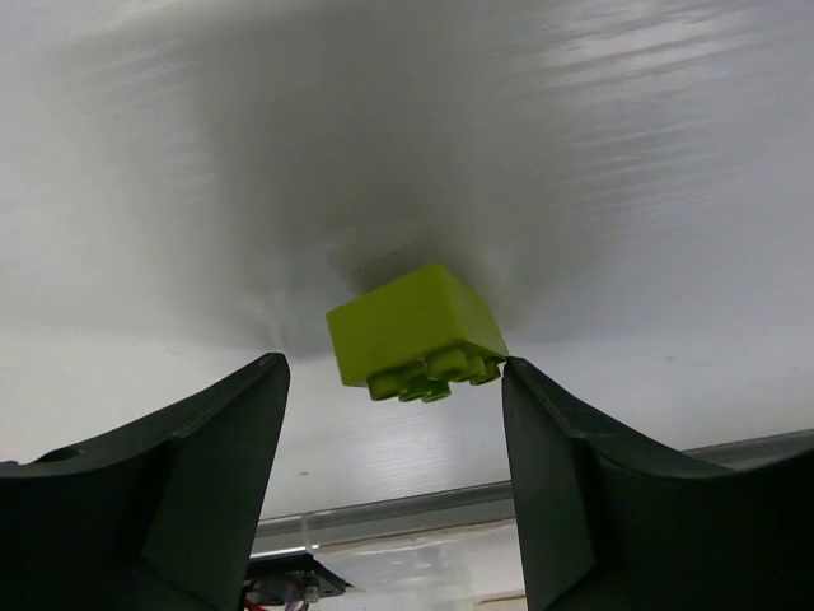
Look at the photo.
| the lime green lego aperture needed | 4.5 cm |
| estimated depth of the lime green lego | 12.1 cm |
